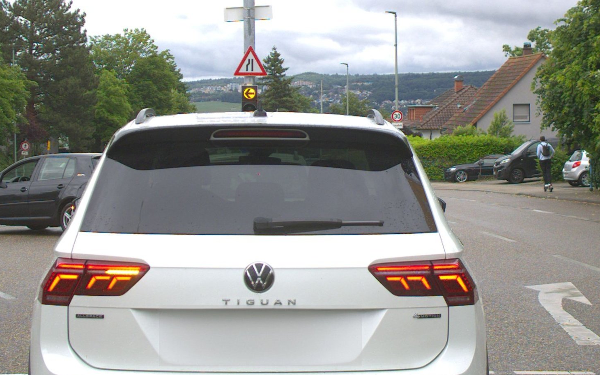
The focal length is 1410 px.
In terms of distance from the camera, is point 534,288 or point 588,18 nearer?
point 534,288

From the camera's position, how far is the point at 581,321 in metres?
12.3

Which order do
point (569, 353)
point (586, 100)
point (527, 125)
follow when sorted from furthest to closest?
1. point (527, 125)
2. point (586, 100)
3. point (569, 353)

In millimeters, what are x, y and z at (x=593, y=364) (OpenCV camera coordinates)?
(2065, 1234, 9929)

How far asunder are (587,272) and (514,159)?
45.4 metres

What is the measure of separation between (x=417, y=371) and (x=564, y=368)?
16.4 ft

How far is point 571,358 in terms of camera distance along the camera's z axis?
401 inches

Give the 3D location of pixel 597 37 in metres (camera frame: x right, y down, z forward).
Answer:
(9.85, -4.95, 46.53)

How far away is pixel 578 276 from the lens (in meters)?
16.6

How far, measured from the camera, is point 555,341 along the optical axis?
439 inches

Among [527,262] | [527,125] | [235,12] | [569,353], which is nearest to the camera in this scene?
[569,353]

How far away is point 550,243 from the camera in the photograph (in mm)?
21846

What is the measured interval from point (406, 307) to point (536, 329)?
7025mm

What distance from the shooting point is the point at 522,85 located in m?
78.1

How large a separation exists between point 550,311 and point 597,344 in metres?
2.16

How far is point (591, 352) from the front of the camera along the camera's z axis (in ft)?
34.5

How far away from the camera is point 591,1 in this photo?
154 feet

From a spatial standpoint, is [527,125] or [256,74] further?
[527,125]

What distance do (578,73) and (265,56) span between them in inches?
642

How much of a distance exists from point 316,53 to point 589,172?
22.9 metres

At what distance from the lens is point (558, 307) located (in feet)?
43.8

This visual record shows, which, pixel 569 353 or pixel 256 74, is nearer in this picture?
pixel 569 353

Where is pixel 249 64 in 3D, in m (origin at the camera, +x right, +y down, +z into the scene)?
(-1.21, -2.91, 33.53)
